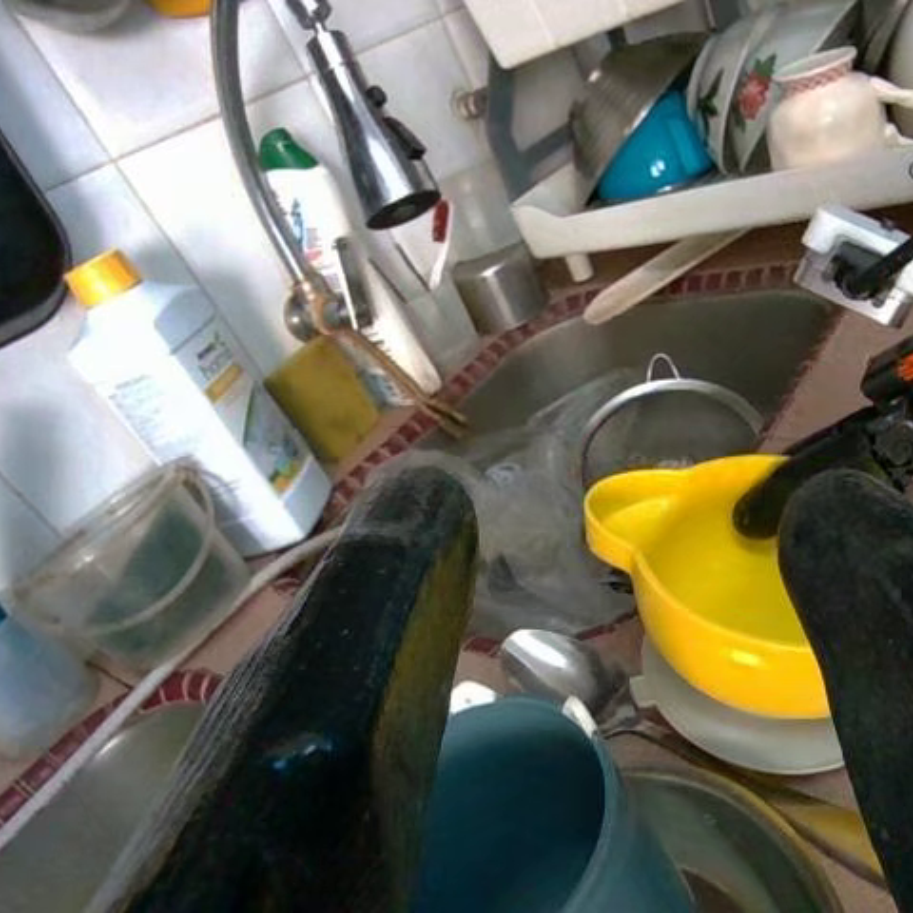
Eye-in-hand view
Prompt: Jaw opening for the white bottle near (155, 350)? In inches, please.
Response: around 3.6 in

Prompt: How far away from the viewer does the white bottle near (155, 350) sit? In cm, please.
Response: around 48.2 cm

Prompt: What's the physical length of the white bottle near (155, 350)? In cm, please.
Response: around 22.4 cm

